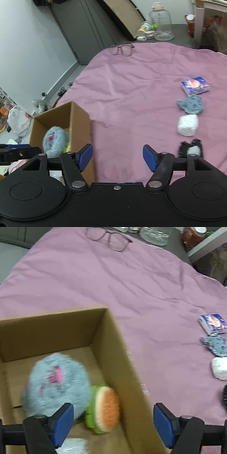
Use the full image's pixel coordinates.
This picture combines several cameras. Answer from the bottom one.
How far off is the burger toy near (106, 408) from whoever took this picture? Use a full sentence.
Relative to the camera, the burger toy near (106, 408) sits at a depth of 252 mm.
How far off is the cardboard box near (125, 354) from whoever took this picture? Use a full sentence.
Relative to the camera, the cardboard box near (125, 354) sits at a depth of 257 mm.
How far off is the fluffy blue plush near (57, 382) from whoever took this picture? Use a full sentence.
Relative to the camera, the fluffy blue plush near (57, 382) sits at a depth of 227 mm.
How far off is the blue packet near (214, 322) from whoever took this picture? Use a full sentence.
Relative to the camera, the blue packet near (214, 322) sits at a depth of 482 mm.
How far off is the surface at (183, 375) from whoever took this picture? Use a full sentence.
Relative to the camera, the surface at (183, 375) sits at a depth of 374 mm.
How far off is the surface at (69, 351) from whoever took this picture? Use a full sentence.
Relative to the camera, the surface at (69, 351) sits at a depth of 326 mm.
